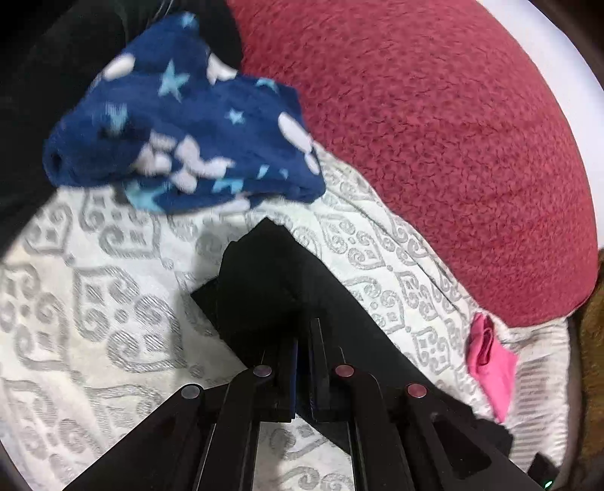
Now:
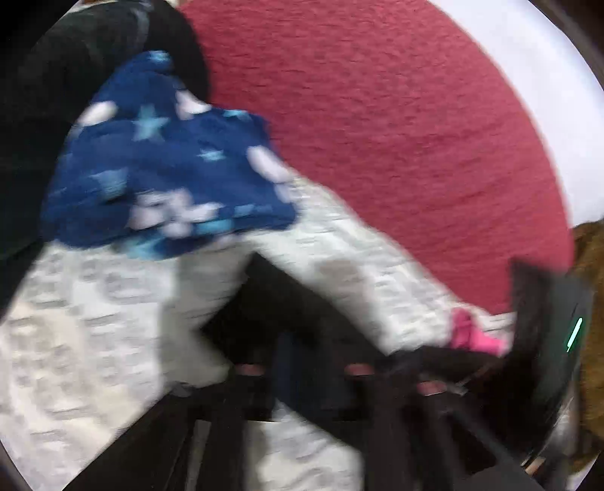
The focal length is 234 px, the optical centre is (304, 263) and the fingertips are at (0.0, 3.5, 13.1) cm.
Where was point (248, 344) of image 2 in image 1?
[245, 317]
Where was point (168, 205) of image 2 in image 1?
[179, 154]
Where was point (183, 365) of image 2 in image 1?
[172, 329]
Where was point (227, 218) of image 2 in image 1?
[239, 178]
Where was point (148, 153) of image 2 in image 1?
[168, 105]
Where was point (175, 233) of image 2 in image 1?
[184, 184]
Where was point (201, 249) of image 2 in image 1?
[212, 209]
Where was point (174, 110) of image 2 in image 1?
[204, 74]
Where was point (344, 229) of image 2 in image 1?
[370, 211]
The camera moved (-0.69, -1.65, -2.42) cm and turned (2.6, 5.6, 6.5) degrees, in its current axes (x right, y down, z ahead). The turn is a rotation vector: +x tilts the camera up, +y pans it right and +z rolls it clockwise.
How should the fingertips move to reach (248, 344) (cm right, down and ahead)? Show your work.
In image 1: (245, 317)
Lens distortion: too large to triangulate
Estimated depth ~ 20.7 cm
Right of the camera ~ -5.3 cm
Down from the camera ~ 7.6 cm
Offset = (right, down, depth) - fingertips = (-5.3, 7.6, 20.7) - (0.0, 3.5, 13.1) = (-5.3, 4.1, 7.6) cm
If I closed now, would that point be between the fingertips? no
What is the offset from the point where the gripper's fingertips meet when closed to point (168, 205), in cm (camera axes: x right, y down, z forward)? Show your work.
In image 1: (179, 154)
Lens distortion: too large to triangulate
Estimated depth ~ 15.4 cm
Right of the camera ~ -10.4 cm
Down from the camera ~ -4.5 cm
Offset = (right, down, depth) - fingertips = (-10.4, -4.5, 15.4) - (0.0, 3.5, 13.1) = (-10.4, -8.0, 2.3) cm
If I closed now, would that point be between the fingertips? no
